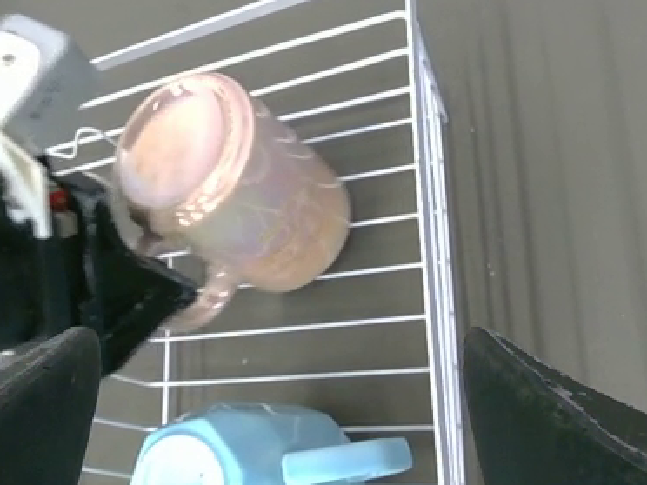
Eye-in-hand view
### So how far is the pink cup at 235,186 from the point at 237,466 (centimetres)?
11.7 centimetres

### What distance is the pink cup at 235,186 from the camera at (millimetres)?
292 millimetres

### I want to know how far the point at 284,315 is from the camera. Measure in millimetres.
440 millimetres

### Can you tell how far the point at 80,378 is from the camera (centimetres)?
13.3 centimetres

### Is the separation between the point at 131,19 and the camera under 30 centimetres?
no

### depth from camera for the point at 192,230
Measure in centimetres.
30.2 centimetres

